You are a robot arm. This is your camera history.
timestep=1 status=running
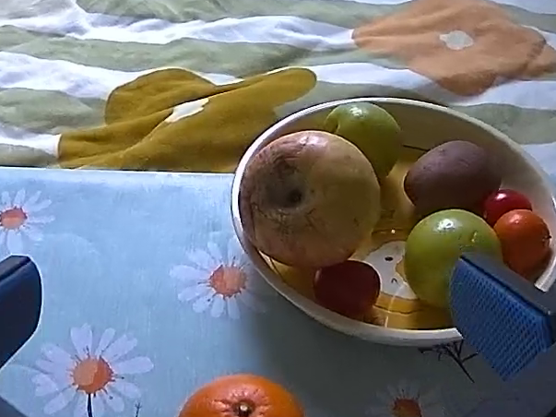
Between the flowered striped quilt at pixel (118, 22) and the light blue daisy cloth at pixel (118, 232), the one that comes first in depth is the light blue daisy cloth.
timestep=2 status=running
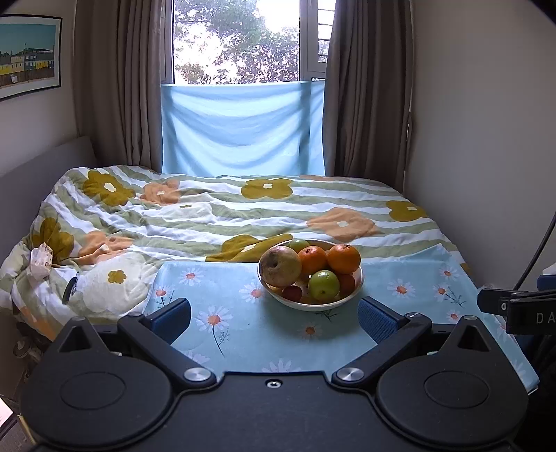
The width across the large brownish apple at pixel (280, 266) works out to 7 cm.
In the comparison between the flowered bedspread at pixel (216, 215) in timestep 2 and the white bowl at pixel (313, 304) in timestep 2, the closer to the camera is the white bowl.
